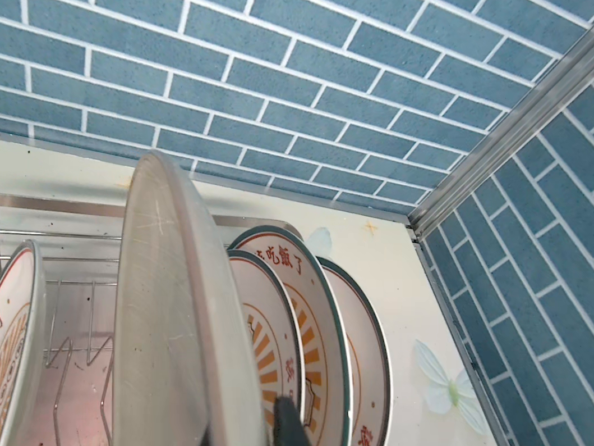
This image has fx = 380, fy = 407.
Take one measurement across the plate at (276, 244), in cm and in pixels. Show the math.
True size ≈ 14.1 cm
Edges: (264, 226), (349, 437)
Apparent size = √((349 - 264)² + (437 - 226)²) = 227 px
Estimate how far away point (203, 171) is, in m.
0.581
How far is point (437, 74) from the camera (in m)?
0.499
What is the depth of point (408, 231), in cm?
67.0
